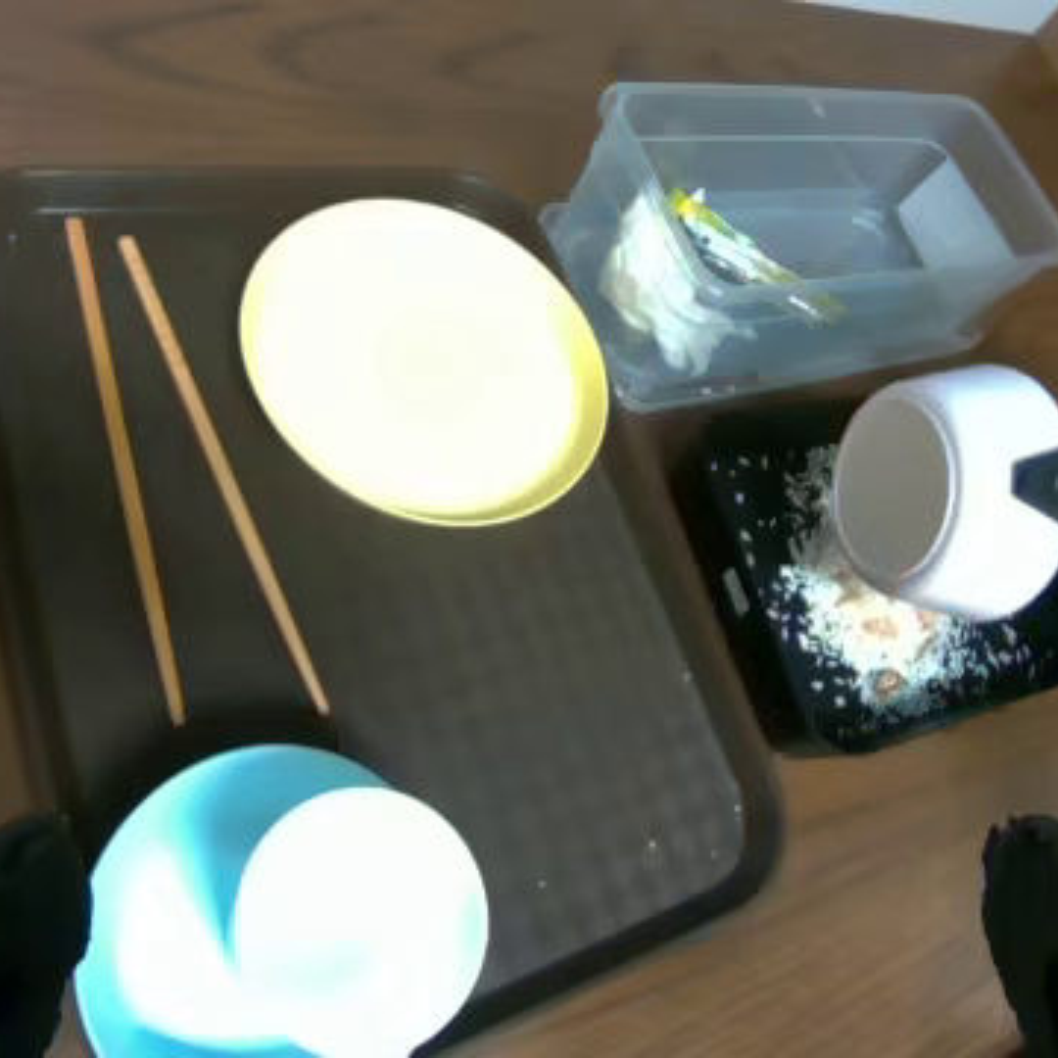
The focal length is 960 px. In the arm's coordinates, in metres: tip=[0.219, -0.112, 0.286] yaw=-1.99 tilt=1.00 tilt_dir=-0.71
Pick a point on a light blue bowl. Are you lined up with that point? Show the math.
Light blue bowl: at (154, 980)
Where the gripper would land if lowered straight down: (224, 969)
Gap right in the picture ≈ -0.014 m
Gap up in the picture ≈ -0.001 m
Picture right, in the arm's axes = (cos(yaw), sin(yaw)) = (cos(-1.99), sin(-1.99)) = (-0.407, -0.913)
Picture up, in the arm's axes = (-sin(yaw), cos(yaw)) = (0.913, -0.407)
Move = gap right × picture right + gap up × picture up = -0.014 × (-0.407, -0.913) + (-0.001) × (0.913, -0.407) = (0.005, 0.013) m
New position = tip + move = (0.219, -0.112) + (0.005, 0.013) = (0.224, -0.099) m
Length of the move = √(0.005² + 0.013²) = 0.014 m
Lined up (within 0.02 m)? 0.014 < 0.02, so yes
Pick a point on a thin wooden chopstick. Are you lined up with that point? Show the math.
Thin wooden chopstick: at (127, 245)
Where the gripper would land if lowered straight down: (224, 969)
Gap right in the picture ≈ -0.079 m
Gap up in the picture ≈ 0.306 m
Picture right, in the arm's axes = (cos(yaw), sin(yaw)) = (cos(-1.99), sin(-1.99)) = (-0.407, -0.913)
Picture up, in the arm's axes = (-sin(yaw), cos(yaw)) = (0.913, -0.407)
Move = gap right × picture right + gap up × picture up = -0.079 × (-0.407, -0.913) + 0.306 × (0.913, -0.407) = (0.312, -0.052) m
New position = tip + move = (0.219, -0.112) + (0.312, -0.052) = (0.531, -0.164) m
Length of the move = √(0.312² + (-0.052)²) = 0.316 m
Lined up (within 0.02 m)? 0.316 ≥ 0.02, so no
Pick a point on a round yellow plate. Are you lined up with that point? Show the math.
Round yellow plate: at (421, 354)
Where the gripper would land if lowered straight down: (224, 969)
Gap right in the picture ≈ 0.063 m
Gap up in the picture ≈ 0.285 m
Picture right, in the arm's axes = (cos(yaw), sin(yaw)) = (cos(-1.99), sin(-1.99)) = (-0.407, -0.913)
Picture up, in the arm's axes = (-sin(yaw), cos(yaw)) = (0.913, -0.407)
Move = gap right × picture right + gap up × picture up = 0.063 × (-0.407, -0.913) + 0.285 × (0.913, -0.407) = (0.235, -0.174) m
New position = tip + move = (0.219, -0.112) + (0.235, -0.174) = (0.454, -0.286) m
Length of the move = √(0.235² + (-0.174)²) = 0.292 m
Lined up (within 0.02 m)? 0.292 ≥ 0.02, so no
